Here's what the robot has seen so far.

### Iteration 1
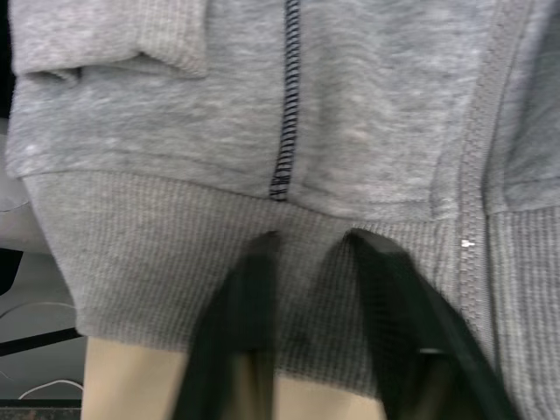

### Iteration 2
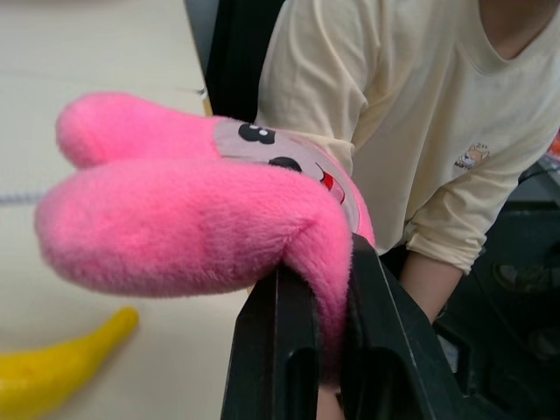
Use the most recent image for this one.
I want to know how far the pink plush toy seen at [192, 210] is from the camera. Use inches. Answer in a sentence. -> The pink plush toy seen at [192, 210] sits 2.4 inches from the camera.
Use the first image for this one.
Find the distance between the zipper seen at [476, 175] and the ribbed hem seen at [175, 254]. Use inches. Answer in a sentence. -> The zipper seen at [476, 175] and the ribbed hem seen at [175, 254] sit about 3.4 inches from each other.
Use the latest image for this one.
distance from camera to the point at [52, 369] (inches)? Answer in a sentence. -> The point at [52, 369] lies at roughly 6.4 inches from the camera.
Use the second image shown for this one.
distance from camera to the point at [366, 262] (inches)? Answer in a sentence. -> The camera is separated from the point at [366, 262] by 2.8 inches.
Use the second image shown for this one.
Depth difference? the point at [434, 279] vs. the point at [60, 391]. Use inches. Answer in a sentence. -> The camera's distance to the point at [434, 279] is greater than its distance to the point at [60, 391] by 15.6 inches.
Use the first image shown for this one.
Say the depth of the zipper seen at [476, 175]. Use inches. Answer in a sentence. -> The camera sees the zipper seen at [476, 175] at a depth of 3.8 inches.
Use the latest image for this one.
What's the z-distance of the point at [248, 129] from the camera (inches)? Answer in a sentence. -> The point at [248, 129] sits 4.6 inches from the camera.
